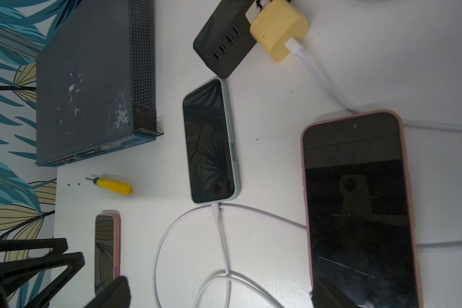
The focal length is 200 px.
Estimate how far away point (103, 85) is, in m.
0.347
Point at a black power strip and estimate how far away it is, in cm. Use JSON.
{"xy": [223, 43], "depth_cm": 21.7}
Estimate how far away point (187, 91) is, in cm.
29.9
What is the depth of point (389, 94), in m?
0.167
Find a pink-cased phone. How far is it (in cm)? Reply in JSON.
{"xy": [369, 113], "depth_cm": 16.2}
